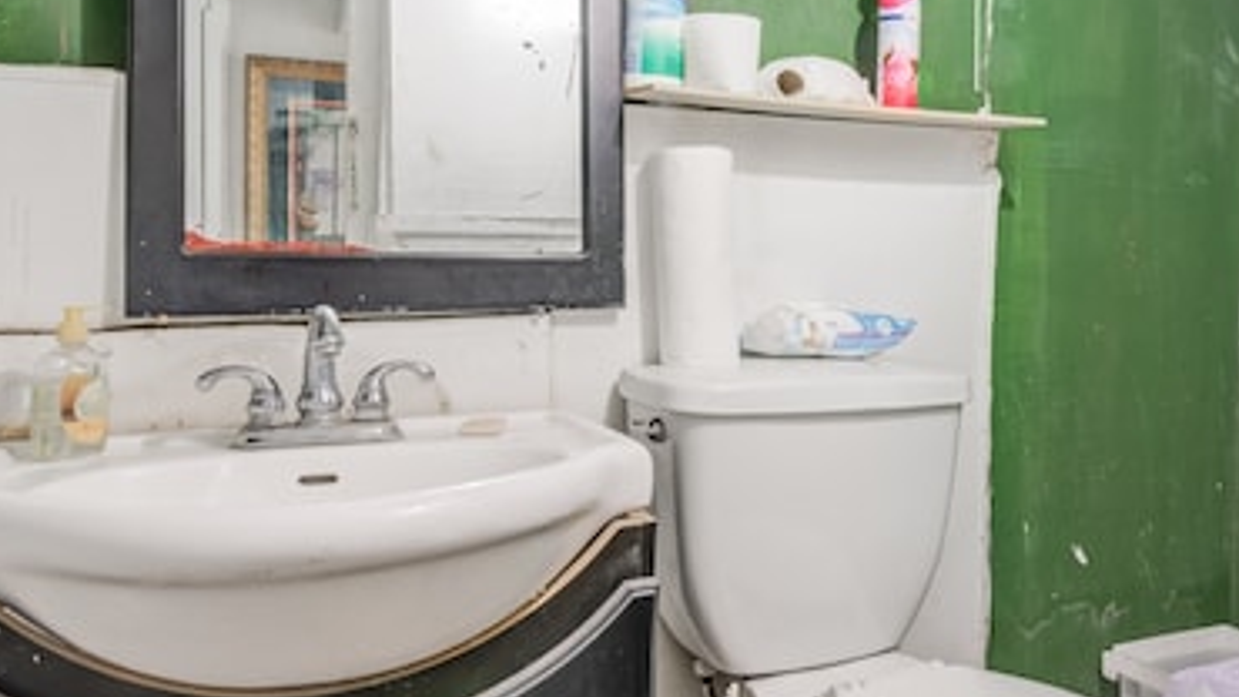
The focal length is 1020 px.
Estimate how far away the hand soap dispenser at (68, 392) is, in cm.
98.7
